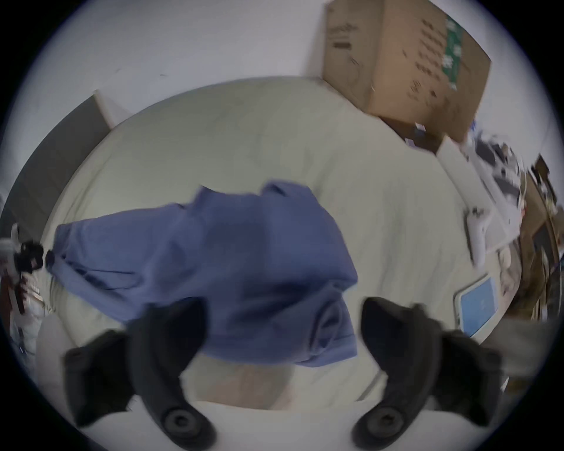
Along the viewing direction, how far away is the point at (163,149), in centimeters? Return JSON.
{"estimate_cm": 27.4}
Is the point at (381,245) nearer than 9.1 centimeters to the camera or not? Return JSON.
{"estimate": false}
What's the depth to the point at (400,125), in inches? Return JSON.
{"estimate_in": 14.2}
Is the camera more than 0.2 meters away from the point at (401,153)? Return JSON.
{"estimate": true}
